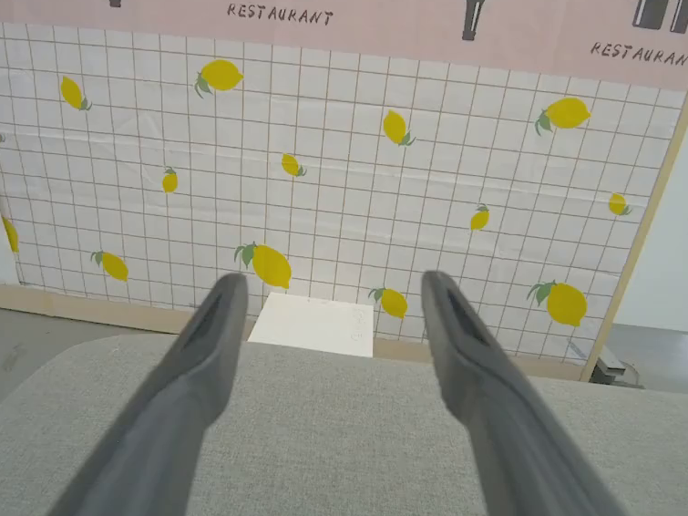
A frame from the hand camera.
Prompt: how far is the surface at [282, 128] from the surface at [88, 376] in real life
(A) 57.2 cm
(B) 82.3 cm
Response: (A) 57.2 cm

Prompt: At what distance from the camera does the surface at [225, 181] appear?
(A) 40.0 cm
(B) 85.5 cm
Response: (B) 85.5 cm

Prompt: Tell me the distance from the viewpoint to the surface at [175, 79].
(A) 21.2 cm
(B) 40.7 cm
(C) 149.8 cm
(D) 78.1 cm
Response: (D) 78.1 cm

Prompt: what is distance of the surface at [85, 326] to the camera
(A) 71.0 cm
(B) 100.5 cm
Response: (B) 100.5 cm

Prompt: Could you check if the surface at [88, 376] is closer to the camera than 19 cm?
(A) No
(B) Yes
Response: (A) No

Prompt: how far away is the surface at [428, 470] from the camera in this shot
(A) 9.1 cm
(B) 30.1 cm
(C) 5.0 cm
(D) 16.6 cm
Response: (B) 30.1 cm

